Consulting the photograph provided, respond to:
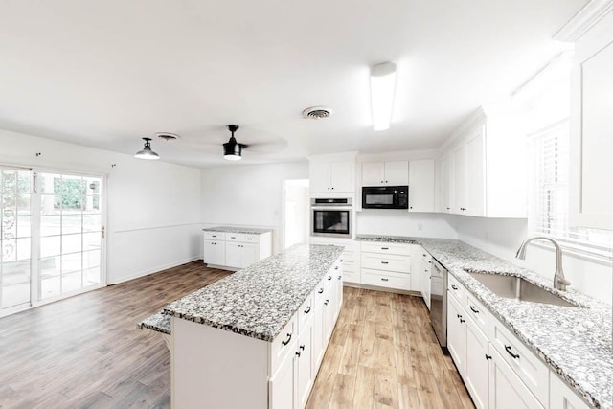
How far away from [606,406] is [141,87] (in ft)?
9.53

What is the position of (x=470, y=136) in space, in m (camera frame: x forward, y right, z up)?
(2.44, 1.78, 0.74)

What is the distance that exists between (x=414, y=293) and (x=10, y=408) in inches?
173

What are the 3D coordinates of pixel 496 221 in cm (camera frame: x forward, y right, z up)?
(259, 218, -20)

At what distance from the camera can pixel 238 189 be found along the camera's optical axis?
18.2 ft

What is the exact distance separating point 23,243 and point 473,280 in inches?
215

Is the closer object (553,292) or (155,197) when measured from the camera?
(553,292)

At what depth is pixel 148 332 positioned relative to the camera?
2602 millimetres

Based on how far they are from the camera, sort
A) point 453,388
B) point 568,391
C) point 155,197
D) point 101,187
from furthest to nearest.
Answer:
point 155,197 > point 101,187 > point 453,388 > point 568,391

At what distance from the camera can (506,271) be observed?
6.50ft

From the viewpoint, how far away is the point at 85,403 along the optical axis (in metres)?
1.69

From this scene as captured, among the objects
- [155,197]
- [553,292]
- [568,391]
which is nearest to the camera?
[568,391]

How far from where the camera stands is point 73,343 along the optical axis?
240 centimetres

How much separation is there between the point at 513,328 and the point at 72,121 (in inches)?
167

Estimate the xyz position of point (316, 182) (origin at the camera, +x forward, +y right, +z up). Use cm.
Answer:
(418, 19, 41)

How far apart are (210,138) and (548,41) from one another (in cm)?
323

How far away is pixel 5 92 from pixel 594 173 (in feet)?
13.1

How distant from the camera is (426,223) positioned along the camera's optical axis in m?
4.08

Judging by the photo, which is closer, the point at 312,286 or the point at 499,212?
the point at 312,286

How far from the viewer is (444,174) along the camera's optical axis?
11.4 ft

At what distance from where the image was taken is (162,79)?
164cm

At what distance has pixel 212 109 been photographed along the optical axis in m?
2.15

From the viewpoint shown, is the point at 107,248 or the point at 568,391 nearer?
the point at 568,391
